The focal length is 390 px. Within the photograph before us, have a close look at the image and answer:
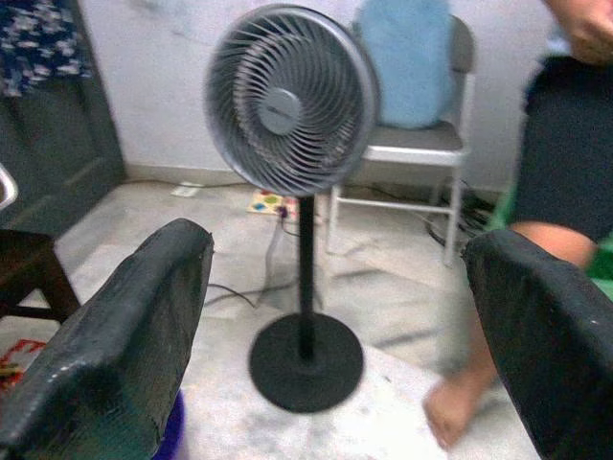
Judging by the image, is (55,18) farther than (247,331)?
Yes

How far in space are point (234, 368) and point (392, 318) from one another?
17.30 inches

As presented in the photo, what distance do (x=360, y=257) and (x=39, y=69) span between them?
117.0 cm

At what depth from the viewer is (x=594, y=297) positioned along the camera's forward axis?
66 mm

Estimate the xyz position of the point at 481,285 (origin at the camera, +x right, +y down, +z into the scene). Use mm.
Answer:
(43, 14, 94)

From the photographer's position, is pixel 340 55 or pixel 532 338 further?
pixel 340 55

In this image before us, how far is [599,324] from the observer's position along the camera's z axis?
0.060 metres

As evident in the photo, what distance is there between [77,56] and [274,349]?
1.225 m

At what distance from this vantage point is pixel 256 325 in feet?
3.417

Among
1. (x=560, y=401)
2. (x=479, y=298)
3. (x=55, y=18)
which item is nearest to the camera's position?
(x=560, y=401)

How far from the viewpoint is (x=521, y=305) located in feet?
0.249

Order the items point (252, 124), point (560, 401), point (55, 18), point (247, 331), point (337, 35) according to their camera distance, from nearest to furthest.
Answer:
1. point (560, 401)
2. point (337, 35)
3. point (252, 124)
4. point (247, 331)
5. point (55, 18)

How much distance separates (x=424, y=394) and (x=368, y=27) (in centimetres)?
108.9

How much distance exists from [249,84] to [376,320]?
729mm

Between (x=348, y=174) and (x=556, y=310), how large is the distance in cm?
49.5

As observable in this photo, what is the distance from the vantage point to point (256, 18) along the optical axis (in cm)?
50.9

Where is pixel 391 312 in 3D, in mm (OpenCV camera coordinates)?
(238, 241, 1073)

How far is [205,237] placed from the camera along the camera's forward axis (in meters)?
0.096

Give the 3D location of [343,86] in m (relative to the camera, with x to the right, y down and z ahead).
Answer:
(0.050, -0.186, 0.511)

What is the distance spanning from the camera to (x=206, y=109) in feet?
1.952

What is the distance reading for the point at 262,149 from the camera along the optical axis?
59.0cm

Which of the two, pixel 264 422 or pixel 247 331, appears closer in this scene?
pixel 264 422

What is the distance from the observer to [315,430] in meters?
0.814
